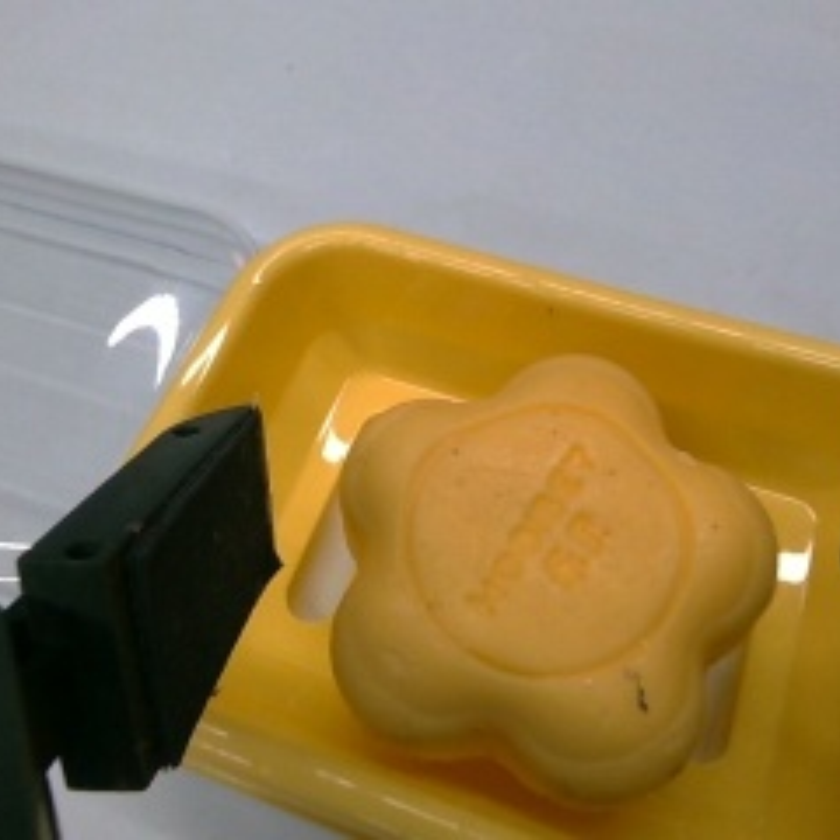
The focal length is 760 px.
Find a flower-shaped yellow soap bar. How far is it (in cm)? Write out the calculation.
Location: (561, 551)
Endpoints: (446, 752), (632, 380)
Size in pixels = √((632 - 446)² + (752 - 380)²) = 416 px
Real size ≈ 5.9 cm
Distance from the camera = focal length · real size / size in pixels = 760 · 5.9 / 416 = 10.8 cm
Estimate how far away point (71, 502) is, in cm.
15.7
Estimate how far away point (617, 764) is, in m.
0.091
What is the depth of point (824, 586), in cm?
13.4
